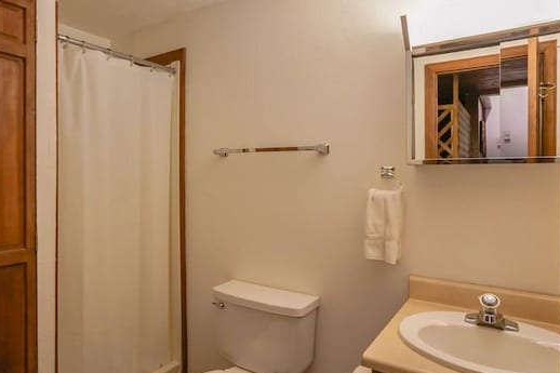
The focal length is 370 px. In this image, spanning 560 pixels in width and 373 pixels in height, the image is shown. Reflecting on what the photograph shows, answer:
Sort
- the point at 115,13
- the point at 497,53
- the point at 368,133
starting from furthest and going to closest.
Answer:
1. the point at 115,13
2. the point at 368,133
3. the point at 497,53

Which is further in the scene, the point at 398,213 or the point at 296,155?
the point at 296,155

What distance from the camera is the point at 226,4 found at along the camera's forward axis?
2.03 m

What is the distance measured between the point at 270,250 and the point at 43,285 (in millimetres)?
1002

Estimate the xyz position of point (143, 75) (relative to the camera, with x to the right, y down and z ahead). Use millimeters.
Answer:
(-781, -636, 2078)

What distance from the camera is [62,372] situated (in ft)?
5.80

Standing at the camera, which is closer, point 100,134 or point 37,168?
point 37,168

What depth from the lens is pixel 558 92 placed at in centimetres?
123

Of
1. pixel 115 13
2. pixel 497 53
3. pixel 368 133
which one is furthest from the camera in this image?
pixel 115 13

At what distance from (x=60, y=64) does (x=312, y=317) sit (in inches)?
66.6

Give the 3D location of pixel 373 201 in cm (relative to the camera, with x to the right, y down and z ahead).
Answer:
(38, 6, 153)

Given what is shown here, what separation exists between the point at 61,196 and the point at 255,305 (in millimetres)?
1059

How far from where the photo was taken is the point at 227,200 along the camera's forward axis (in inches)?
81.4

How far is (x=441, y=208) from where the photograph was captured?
1.48 m

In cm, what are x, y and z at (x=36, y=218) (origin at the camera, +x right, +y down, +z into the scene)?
(-91, 12, 136)

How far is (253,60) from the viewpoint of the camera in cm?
195

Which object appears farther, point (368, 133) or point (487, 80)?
point (368, 133)

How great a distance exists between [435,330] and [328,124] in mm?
946

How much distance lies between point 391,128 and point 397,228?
0.42 meters

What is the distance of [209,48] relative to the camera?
2.11 meters

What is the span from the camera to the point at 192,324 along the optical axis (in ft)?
7.37

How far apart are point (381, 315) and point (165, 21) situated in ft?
6.80

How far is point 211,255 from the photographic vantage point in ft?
7.03
